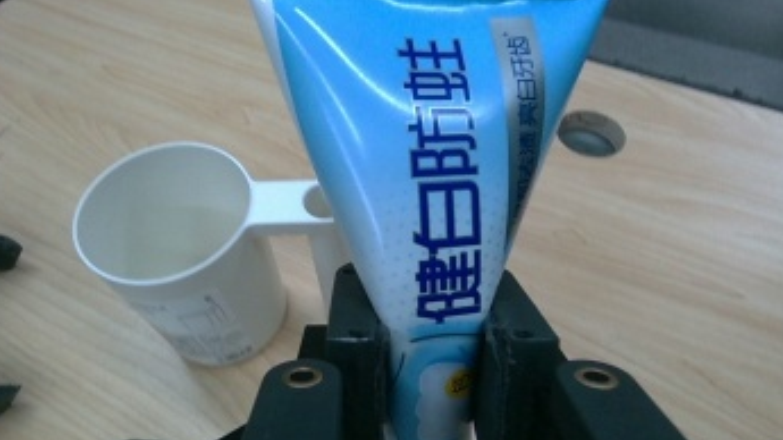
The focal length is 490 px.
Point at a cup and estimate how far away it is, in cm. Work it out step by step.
Pixel: (178, 218)
Edge pixels: (130, 156), (285, 303)
Span in the image = sqrt((285 - 130)^2 + (303 - 156)^2) = 214 px
Physical span ≈ 10.3 cm
Distance = focal length * physical span / span in the image = 490 * 10.3 / 214 = 23.6 cm
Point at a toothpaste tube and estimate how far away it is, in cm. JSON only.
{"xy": [427, 80], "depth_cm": 7.2}
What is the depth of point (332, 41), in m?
0.072
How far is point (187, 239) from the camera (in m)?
0.265
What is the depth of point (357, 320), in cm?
8.1
